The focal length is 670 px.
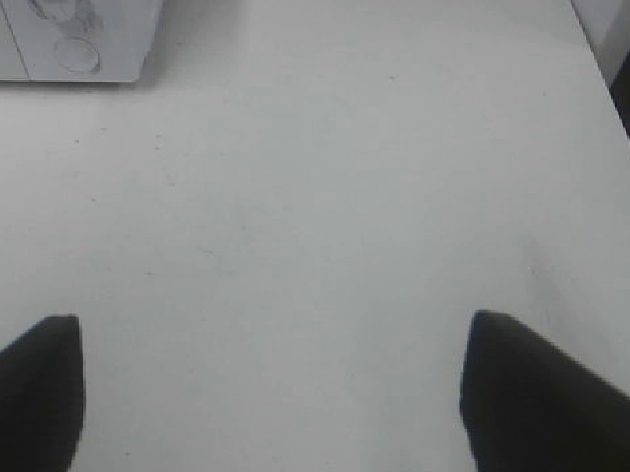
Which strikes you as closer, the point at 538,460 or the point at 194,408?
the point at 538,460

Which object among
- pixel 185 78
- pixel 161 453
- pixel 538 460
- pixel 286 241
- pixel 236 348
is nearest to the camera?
pixel 538 460

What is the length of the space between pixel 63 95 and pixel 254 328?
0.281 m

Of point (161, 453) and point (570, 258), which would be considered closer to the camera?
point (161, 453)

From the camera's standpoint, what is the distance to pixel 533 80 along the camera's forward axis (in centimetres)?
58.9

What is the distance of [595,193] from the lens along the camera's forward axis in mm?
516

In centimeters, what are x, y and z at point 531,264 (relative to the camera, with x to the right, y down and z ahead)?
(14.8, 1.9, 47.6)

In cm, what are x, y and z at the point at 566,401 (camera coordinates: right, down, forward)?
(3.2, 2.1, 9.1)

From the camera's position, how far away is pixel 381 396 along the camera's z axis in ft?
1.363

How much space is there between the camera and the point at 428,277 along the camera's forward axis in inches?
18.34

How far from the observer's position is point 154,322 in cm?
43.8

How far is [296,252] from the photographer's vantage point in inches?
18.67

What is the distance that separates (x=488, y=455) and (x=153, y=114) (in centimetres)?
48.4

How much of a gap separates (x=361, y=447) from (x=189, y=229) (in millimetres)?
192

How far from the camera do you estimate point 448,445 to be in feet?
1.313

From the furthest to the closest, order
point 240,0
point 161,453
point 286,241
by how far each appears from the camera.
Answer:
1. point 240,0
2. point 286,241
3. point 161,453

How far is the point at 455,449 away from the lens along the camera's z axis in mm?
399

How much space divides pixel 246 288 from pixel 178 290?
46mm

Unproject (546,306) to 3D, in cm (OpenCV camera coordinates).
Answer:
(15.1, 4.6, 45.6)

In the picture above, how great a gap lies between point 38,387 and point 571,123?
537 millimetres

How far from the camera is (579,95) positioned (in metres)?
0.579

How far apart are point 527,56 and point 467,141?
0.414ft

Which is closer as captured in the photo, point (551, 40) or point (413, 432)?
point (413, 432)
